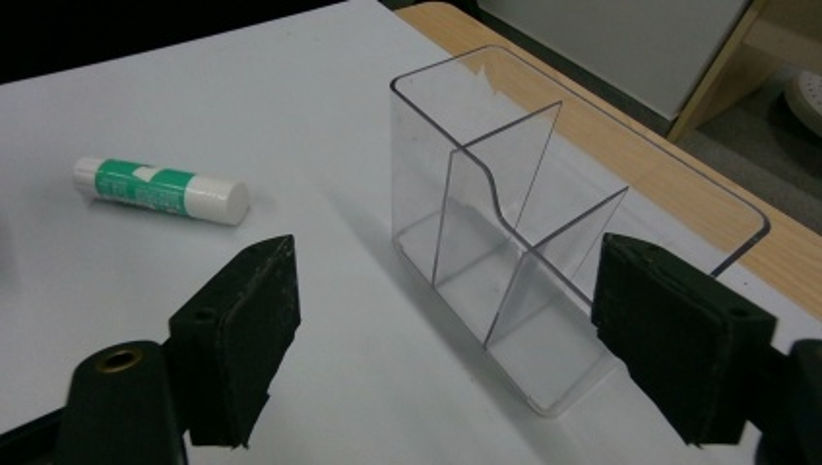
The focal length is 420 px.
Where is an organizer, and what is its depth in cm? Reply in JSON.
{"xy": [526, 175], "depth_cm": 21.6}
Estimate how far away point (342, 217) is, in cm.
25.5
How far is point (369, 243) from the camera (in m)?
0.24
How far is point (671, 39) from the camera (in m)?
1.11
